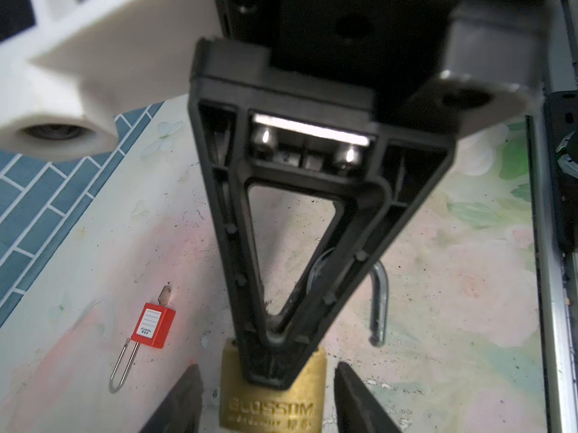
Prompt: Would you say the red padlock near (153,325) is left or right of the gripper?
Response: Left

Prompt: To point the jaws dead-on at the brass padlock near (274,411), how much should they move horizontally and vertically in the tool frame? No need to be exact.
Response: 4 millimeters to the right, then 5 millimeters down

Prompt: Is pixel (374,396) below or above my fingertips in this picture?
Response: Below

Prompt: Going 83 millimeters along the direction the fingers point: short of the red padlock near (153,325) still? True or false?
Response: True

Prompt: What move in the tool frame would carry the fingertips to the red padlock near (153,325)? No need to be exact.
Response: 138 millimeters to the left, then 158 millimeters down, then 176 millimeters forward

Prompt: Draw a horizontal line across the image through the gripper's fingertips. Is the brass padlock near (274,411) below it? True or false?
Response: True

